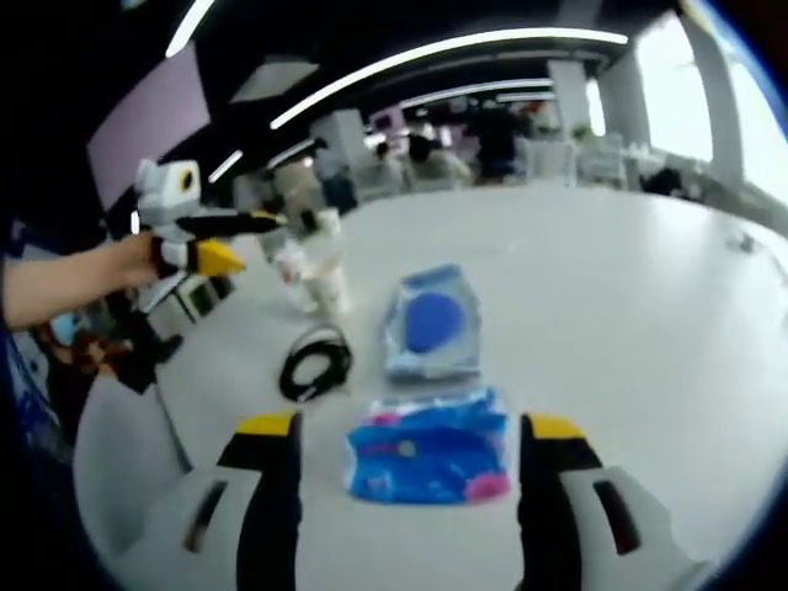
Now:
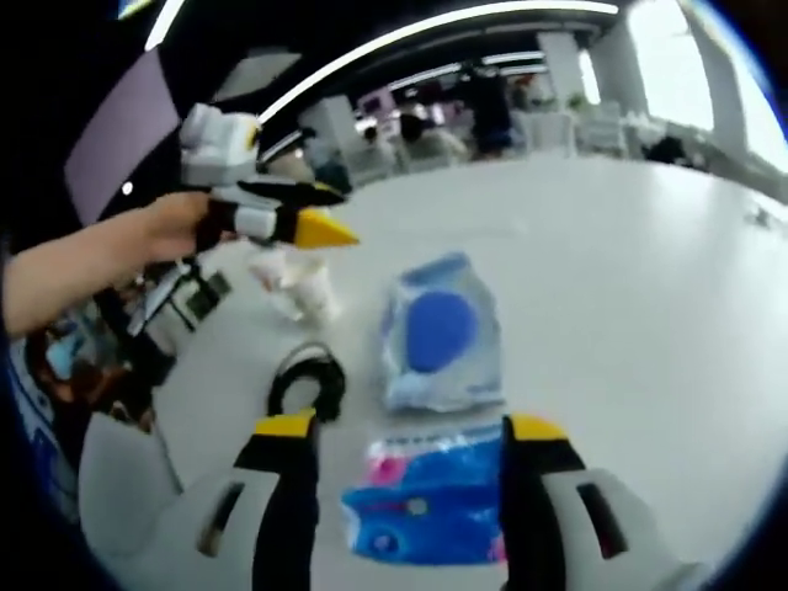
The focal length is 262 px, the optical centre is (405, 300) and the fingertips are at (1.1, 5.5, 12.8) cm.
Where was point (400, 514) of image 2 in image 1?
[392, 455]
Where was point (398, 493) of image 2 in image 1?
[391, 436]
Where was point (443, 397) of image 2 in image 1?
[432, 370]
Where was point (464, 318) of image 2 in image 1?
[453, 313]
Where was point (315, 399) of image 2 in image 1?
[324, 372]
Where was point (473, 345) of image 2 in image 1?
[459, 333]
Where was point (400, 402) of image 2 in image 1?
[398, 372]
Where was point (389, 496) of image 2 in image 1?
[384, 439]
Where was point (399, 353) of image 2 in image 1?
[399, 338]
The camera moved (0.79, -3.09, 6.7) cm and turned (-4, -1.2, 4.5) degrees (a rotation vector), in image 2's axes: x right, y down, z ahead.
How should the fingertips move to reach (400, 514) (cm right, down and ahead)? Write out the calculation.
In image 1: (392, 455)
Lens distortion: too large to triangulate
Depth by eye ≈ 13.9 cm
Right of the camera ≈ -0.4 cm
Down from the camera ≈ 15.1 cm
From the fingertips = (right, down, depth) − fingertips = (-0.4, 15.1, 13.9) − (1.1, 5.5, 12.8) = (-1.5, 9.6, 1.1) cm
Between the fingers? no
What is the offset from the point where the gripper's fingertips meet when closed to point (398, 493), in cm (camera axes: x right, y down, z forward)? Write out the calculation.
In image 1: (391, 436)
Lens distortion: too large to triangulate
Depth by eye ≈ 13.6 cm
Right of the camera ≈ -0.5 cm
Down from the camera ≈ 12.5 cm
From the fingertips = (right, down, depth) − fingertips = (-0.5, 12.5, 13.6) − (1.1, 5.5, 12.8) = (-1.6, 7.0, 0.8) cm
Between the fingers? no
